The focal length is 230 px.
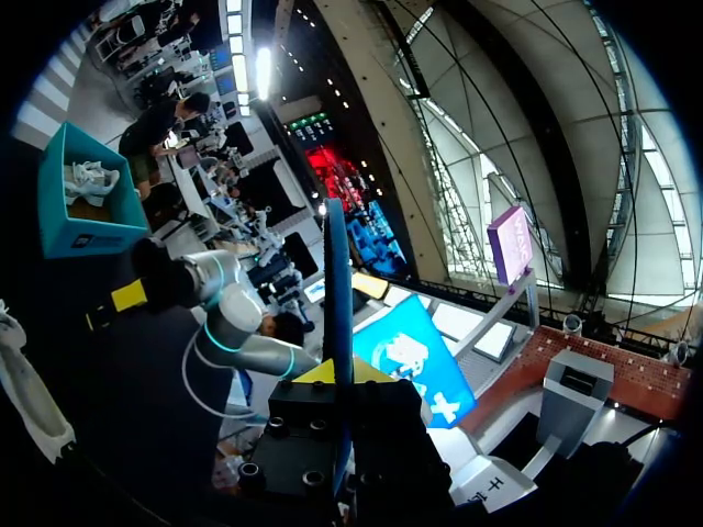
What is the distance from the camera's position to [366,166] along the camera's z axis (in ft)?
21.131

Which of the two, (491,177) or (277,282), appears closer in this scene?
(277,282)

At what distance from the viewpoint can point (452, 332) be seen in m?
3.200

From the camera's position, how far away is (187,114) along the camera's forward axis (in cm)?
113.1

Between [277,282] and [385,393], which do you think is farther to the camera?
[277,282]

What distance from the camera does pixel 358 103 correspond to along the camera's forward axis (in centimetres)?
512.0

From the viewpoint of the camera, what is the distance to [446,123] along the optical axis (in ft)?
15.119

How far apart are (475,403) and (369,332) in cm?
99.9

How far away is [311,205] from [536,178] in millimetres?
5934

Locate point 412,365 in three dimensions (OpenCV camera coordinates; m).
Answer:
(0.402, 0.611, 1.353)

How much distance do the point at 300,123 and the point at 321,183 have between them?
2044mm

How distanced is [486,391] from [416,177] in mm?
5375

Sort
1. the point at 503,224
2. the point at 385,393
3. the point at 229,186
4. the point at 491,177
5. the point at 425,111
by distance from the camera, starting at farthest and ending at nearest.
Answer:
the point at 425,111, the point at 491,177, the point at 229,186, the point at 503,224, the point at 385,393

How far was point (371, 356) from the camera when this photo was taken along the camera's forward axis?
1345 mm

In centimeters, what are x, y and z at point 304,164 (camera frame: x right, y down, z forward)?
(-130.0, -307.4, 624.0)

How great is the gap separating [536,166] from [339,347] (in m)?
5.268

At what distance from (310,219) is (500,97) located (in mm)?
5888

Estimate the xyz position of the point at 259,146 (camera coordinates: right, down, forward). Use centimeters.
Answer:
(-261.7, -358.6, 576.9)

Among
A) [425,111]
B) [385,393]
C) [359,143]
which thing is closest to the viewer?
[385,393]

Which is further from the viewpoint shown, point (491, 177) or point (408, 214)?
point (408, 214)

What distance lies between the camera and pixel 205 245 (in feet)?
7.633

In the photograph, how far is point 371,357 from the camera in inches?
52.88

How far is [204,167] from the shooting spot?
8.768 ft
